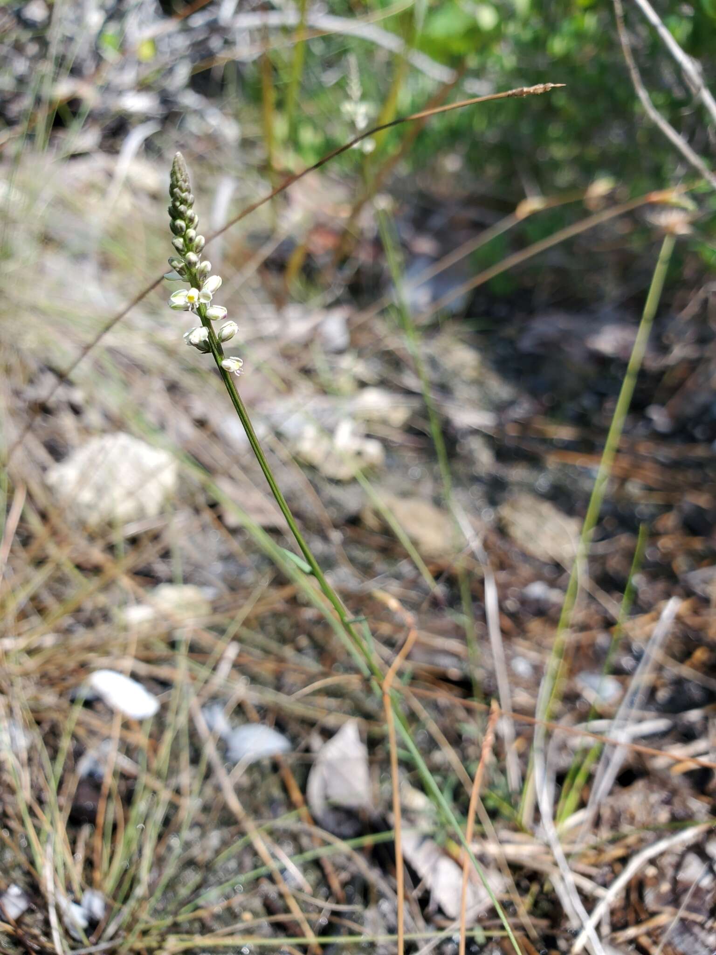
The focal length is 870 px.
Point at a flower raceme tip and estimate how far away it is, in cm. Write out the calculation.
Location: (196, 273)
Opposite edges: (176, 153), (224, 370)
Apparent size = sqrt((224 - 176)^2 + (370 - 153)^2) = 222 px
True size: about 4.5 cm
Distance from the camera = focal length * true size / apparent size = 870 * 4.5 / 222 = 17.6 cm
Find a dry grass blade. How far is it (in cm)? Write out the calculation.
Location: (267, 197)
Opposite edges: (8, 453), (561, 83)
Apparent size = sqrt((561 - 8)^2 + (453 - 83)^2) = 665 px
True size: about 16.1 cm
Distance from the camera = focal length * true size / apparent size = 870 * 16.1 / 665 = 21.1 cm
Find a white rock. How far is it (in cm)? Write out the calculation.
Location: (113, 480)
Opposite edges: (50, 488), (176, 474)
Apparent size = sqrt((176 - 50)^2 + (488 - 474)^2) = 127 px
True size: about 4.7 cm
Distance from the camera = focal length * true size / apparent size = 870 * 4.7 / 127 = 32.2 cm
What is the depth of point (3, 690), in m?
0.265
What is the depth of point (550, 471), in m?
0.383
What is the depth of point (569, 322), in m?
0.441
